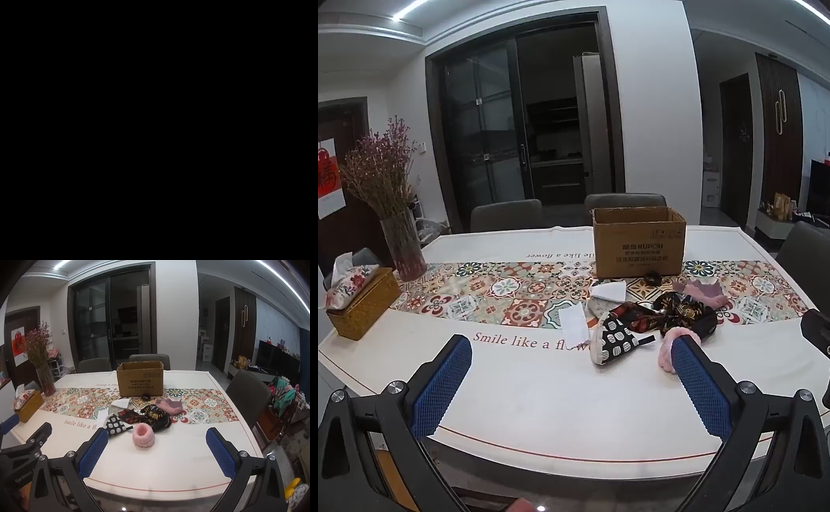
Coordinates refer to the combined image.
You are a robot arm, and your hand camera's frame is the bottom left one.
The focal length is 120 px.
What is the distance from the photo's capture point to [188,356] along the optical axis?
169.6cm

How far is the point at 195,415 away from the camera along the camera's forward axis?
0.509 meters

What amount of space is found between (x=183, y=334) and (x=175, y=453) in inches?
62.68

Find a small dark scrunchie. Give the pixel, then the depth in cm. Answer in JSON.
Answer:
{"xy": [147, 397], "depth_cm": 62.9}

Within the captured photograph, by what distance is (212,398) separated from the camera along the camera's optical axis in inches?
24.06

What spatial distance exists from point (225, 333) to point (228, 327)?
24.3 cm

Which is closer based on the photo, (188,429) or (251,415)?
(188,429)

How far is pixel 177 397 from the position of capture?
626 mm

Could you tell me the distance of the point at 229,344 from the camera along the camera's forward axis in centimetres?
237.1

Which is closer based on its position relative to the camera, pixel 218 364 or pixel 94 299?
pixel 94 299

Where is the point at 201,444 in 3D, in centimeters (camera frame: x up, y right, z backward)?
(-17.8, 15.9, -37.6)

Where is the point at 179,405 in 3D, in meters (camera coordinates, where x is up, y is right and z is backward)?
(-0.057, 0.108, -0.550)

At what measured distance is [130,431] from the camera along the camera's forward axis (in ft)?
1.425

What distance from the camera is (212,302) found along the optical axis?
275.8cm

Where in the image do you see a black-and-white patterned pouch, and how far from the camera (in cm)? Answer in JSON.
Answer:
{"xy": [116, 425], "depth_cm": 42.4}

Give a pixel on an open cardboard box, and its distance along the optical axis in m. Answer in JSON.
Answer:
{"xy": [139, 379], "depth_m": 0.582}

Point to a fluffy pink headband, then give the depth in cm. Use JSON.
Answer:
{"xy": [144, 437], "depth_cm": 35.5}

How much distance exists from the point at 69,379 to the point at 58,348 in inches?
60.91

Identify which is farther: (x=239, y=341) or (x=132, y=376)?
(x=239, y=341)

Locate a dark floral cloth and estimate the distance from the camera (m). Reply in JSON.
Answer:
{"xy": [153, 416], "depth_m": 0.467}

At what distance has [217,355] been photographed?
316.1 cm

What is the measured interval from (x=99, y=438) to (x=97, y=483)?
1.003 feet

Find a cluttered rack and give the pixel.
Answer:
(285,395)
